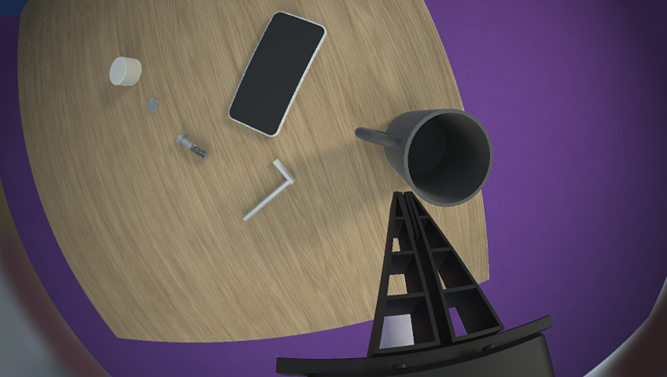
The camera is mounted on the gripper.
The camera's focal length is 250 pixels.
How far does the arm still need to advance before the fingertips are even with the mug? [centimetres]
13.4 cm
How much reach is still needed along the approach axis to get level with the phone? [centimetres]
18.4 cm
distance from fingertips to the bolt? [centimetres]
26.6 cm
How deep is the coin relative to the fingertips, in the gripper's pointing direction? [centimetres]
19.3 cm
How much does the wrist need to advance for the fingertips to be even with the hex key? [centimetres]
12.0 cm
